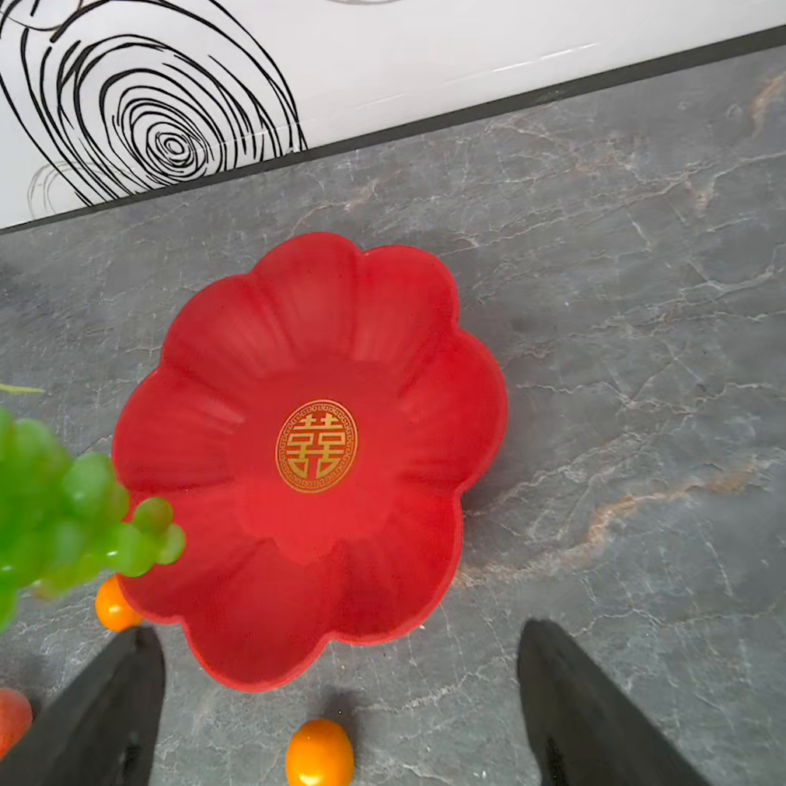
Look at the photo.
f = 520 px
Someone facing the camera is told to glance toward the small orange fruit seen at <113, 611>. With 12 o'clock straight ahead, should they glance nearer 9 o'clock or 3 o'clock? 3 o'clock
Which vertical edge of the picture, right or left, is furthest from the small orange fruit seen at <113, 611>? right
